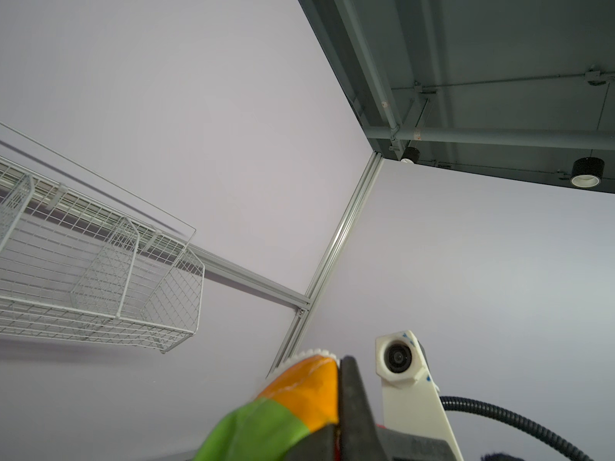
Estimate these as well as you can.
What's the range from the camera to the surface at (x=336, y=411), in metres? 0.069 metres or so.
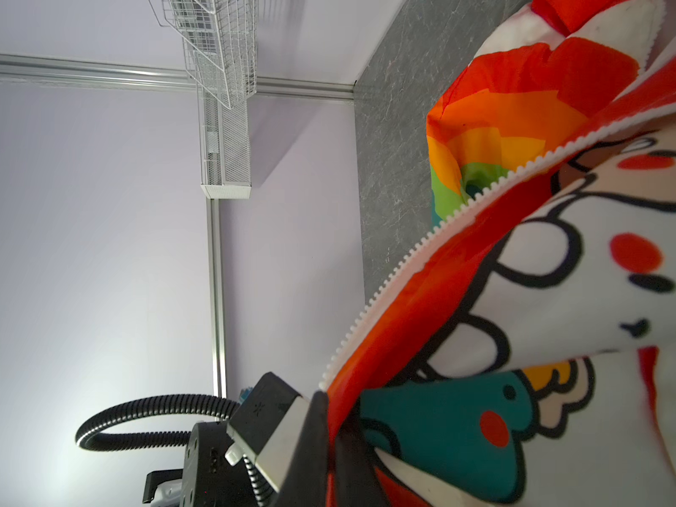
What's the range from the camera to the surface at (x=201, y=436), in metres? 0.201 metres or so.
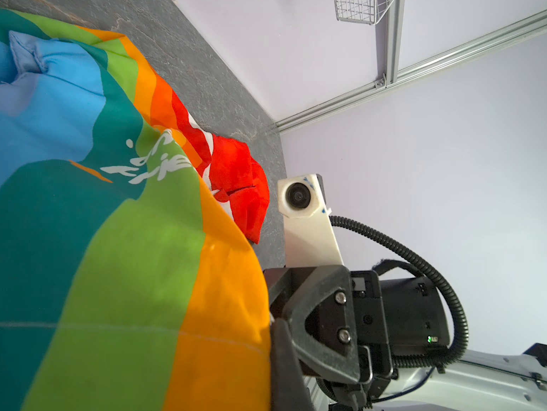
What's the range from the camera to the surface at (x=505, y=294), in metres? 0.645 metres or so.
